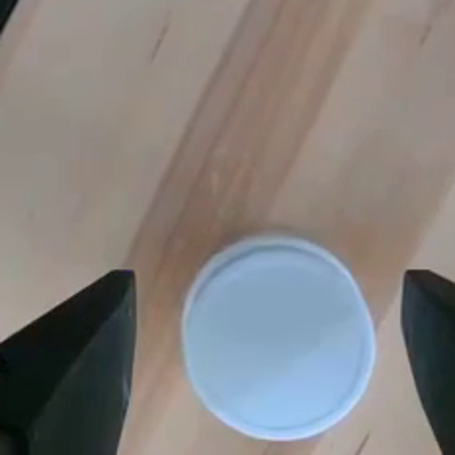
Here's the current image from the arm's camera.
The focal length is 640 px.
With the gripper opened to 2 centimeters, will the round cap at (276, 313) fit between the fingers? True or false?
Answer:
False
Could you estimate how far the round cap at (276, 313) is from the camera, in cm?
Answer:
11.7
